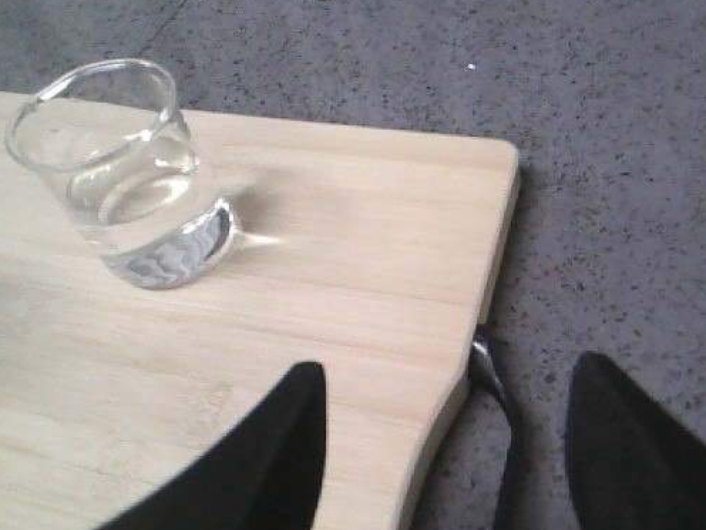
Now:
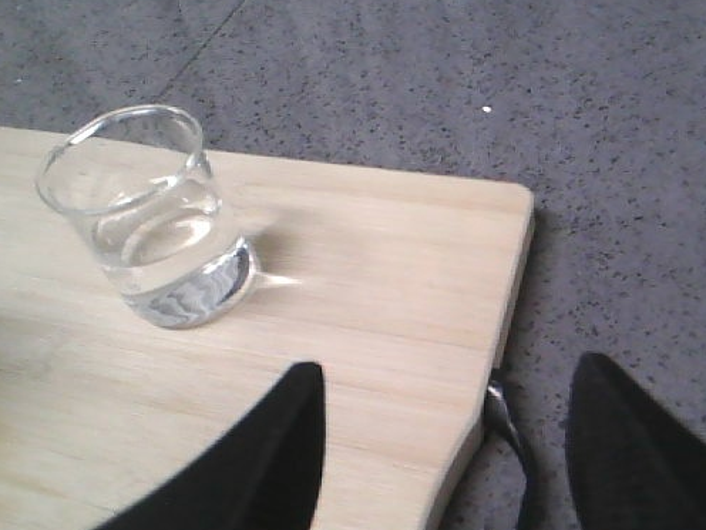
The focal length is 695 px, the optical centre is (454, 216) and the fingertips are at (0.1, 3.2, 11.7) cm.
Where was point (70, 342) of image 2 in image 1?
[48, 304]
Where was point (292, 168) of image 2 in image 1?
[273, 128]
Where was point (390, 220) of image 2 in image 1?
[373, 178]
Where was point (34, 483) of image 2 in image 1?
[15, 445]
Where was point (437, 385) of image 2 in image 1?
[422, 340]
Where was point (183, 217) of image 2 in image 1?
[161, 176]
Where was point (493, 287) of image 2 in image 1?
[478, 243]
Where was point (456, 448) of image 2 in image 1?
[441, 402]
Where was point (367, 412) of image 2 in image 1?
[352, 369]
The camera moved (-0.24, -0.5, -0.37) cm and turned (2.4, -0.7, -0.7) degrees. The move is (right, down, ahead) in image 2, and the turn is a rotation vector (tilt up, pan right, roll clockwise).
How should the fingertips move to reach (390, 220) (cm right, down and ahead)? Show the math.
Same point in image 1: (373, 178)
Lens distortion: small
With the camera's turn undone = (373, 178) rotated by (-2.4, 0.7, 0.7) degrees = (382, 206)
Disparity in y = 206 - 220 = -14 px
Pixels from centre = 206 - 216 = -10 px
Depth = (focal length × move down - pixels from centre × move ahead) / disparity = (695 × (-0.5) - (-10) × (-0.37)) / (-14) = (-347.5 - 3.7) / (-14) = -351.2 / (-14) = 25.1 cm
Right of the camera = (x - centre x) × depth / focal length = (390 - 454) × 25.1 / 695 = -2.3 cm
Down from the camera = (y - centre y) × depth / focal length = (220 - 216) × 25.1 / 695 = 0.1 cm
Offset = (right, down, depth) - fingertips = (-2.3, 0.1, 25.1) - (0.1, 3.2, 11.7) = (-2.4, -3.1, 13.4) cm
Between the fingers? no
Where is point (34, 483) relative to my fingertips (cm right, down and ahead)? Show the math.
Same point in image 1: (15, 445)
Lens distortion: small
With the camera's turn undone = (15, 445) rotated by (-2.4, 0.7, 0.7) degrees = (18, 470)
Disparity in x = 18 - 34 = -16 px
Pixels from centre = 18 - 454 = -436 px
Depth = (focal length × move right - pixels from centre × move ahead) / disparity = (695 × (-0.24) - (-436) × (-0.37)) / (-16) = (-166.8 - 161.32) / (-16) = -328.12 / (-16) = 20.5 cm
Right of the camera = (x - centre x) × depth / focal length = (34 - 454) × 20.5 / 695 = -12.4 cm
Down from the camera = (y - centre y) × depth / focal length = (483 - 216) × 20.5 / 695 = 7.9 cm
Offset = (right, down, depth) - fingertips = (-12.4, 7.9, 20.5) - (0.1, 3.2, 11.7) = (-12.5, 4.7, 8.8) cm
Between the fingers? no
